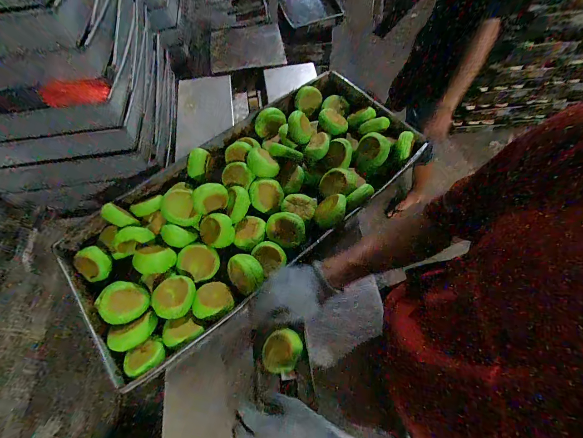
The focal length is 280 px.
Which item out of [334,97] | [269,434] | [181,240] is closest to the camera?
[269,434]

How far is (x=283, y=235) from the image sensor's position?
0.59 meters

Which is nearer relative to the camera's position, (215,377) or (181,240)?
(215,377)

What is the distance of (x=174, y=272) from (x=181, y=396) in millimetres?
222

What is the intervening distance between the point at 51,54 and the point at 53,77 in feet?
0.15

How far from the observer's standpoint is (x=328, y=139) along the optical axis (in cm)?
67.0

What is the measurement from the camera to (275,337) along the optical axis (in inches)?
21.50

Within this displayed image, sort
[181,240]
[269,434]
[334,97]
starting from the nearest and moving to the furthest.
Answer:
1. [269,434]
2. [181,240]
3. [334,97]

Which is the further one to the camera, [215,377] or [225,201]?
[225,201]

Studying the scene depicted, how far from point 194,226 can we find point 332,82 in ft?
1.82

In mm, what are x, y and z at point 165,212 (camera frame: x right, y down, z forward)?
(-266, -14, 596)

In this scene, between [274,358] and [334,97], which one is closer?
[274,358]

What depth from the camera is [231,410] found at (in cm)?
50.6

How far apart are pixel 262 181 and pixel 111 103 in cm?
39.0

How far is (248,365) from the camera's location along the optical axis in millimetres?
531

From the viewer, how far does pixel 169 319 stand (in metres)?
0.52

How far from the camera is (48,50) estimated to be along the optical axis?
1.790 feet

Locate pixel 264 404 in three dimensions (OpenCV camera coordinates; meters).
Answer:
(-0.048, 0.337, 0.513)

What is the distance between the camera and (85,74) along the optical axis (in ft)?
1.93

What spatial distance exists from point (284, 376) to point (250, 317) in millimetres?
125

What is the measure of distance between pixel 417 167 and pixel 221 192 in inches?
17.40

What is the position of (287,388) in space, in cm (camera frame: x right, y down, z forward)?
(-0.7, 31.4, 52.2)

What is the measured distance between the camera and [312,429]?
49.5 cm
